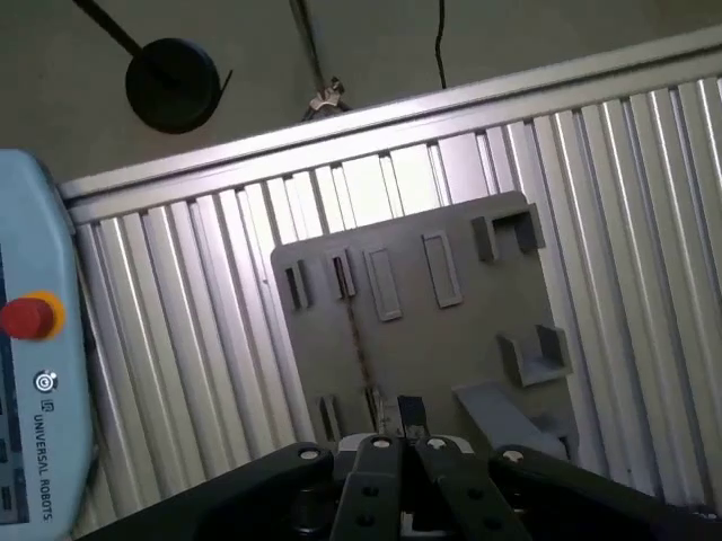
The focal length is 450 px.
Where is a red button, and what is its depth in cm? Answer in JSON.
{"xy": [26, 318], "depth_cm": 30.5}
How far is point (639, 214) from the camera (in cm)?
35.5
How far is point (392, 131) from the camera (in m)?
0.354
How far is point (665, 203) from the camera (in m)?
0.355
